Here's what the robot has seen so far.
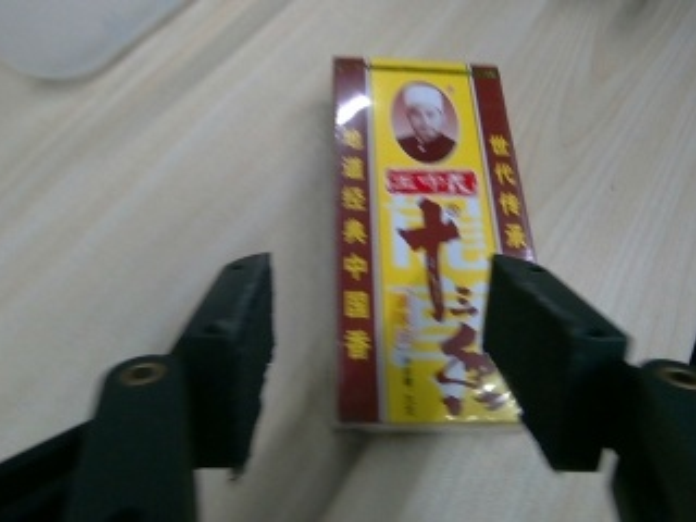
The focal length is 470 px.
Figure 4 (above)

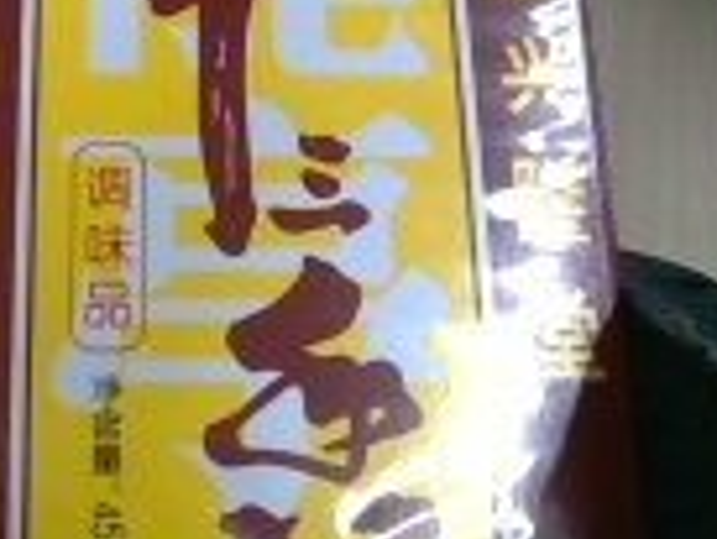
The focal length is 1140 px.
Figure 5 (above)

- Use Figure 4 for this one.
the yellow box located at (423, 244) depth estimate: 13.7 cm
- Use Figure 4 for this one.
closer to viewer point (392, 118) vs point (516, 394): Point (516, 394)
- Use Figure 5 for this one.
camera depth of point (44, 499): 8.0 cm
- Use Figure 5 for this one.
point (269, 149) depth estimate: 9.1 cm
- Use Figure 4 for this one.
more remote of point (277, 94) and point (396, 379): Point (277, 94)
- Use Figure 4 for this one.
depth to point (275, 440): 13.4 cm
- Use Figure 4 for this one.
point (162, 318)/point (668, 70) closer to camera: Point (162, 318)
